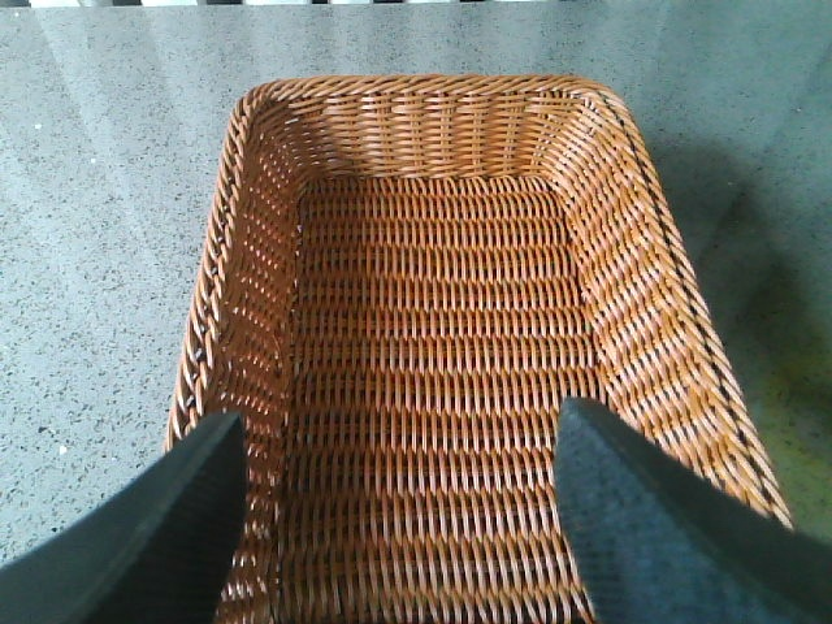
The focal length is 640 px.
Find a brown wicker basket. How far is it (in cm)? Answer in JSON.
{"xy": [416, 89], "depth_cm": 40.3}
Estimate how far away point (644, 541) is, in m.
0.083
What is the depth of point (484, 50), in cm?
54.7
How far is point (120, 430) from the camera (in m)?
0.332
